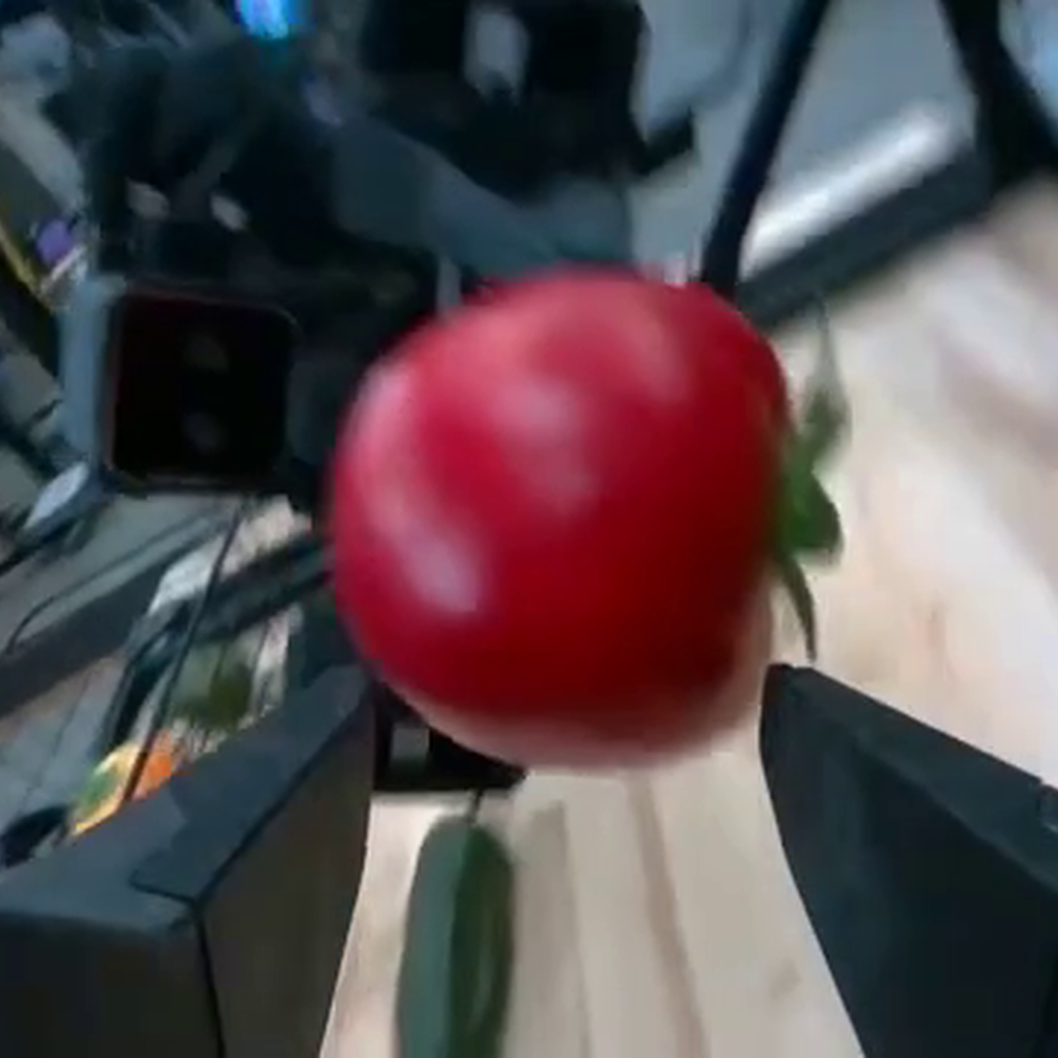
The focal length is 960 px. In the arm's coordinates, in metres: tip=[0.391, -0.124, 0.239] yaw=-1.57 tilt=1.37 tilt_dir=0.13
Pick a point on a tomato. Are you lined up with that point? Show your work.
Tomato: pixel (565, 515)
Where the gripper would land if lowered straight down: below the picture
Error right in the picture ~ 0.007 m
Error up in the picture ~ 0.015 m
Picture right, in the arm's axes = (cos(yaw), sin(yaw)) = (cos(-1.57), sin(-1.57)) = (0.001, -1.000)
Picture up, in the arm's axes = (-sin(yaw), cos(yaw)) = (1.000, 0.001)
Move = error right * picture right + error up * picture up = 0.007 * (0.001, -1.000) + 0.015 * (1.000, 0.001) = (0.015, -0.007) m
Goal = tip + move = (0.391, -0.124) + (0.015, -0.007) = (0.406, -0.131) m
Length of the move = sqrt(0.015**2 + (-0.007)**2) = 0.017 m
Lined up (within 0.02 m)? 0.017 < 0.02, so yes
